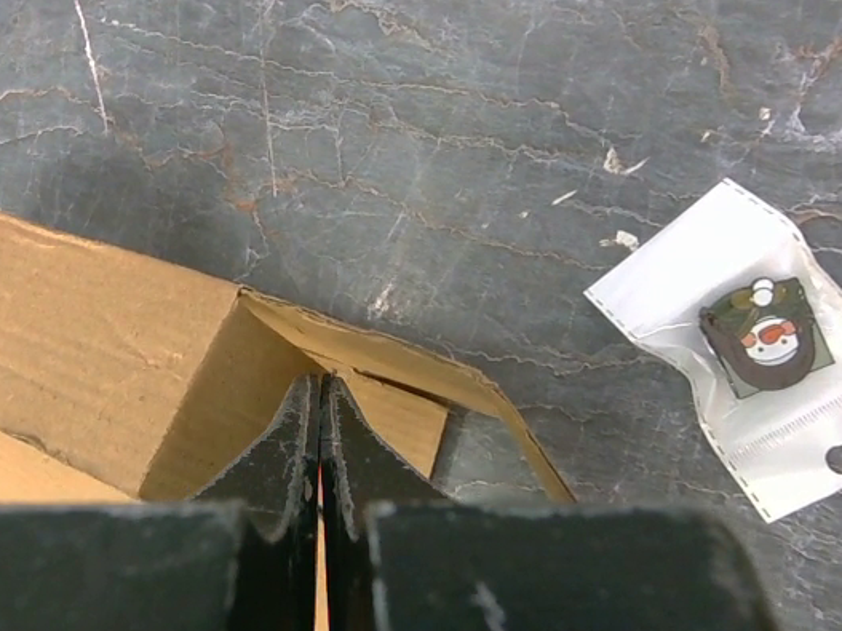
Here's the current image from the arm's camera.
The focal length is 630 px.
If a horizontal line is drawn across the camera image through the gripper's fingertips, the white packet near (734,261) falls above it.
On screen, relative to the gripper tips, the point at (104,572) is lower.
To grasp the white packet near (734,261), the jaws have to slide right.
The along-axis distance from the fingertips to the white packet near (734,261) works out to 3.7 centimetres.
